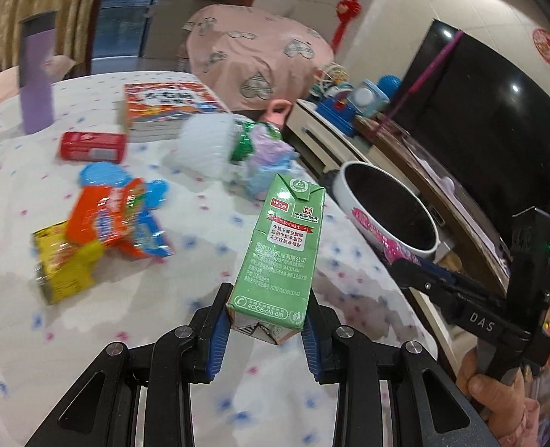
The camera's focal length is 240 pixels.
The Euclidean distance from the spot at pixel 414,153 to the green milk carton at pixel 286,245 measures 1186 mm.
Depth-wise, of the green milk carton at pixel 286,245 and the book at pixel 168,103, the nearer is the green milk carton.
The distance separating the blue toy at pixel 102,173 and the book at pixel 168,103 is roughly 175 mm.
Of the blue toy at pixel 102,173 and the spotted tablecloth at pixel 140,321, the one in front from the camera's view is the spotted tablecloth.
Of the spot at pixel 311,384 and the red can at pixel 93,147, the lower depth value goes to the spot at pixel 311,384.
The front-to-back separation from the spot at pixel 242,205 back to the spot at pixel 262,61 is 956 mm.
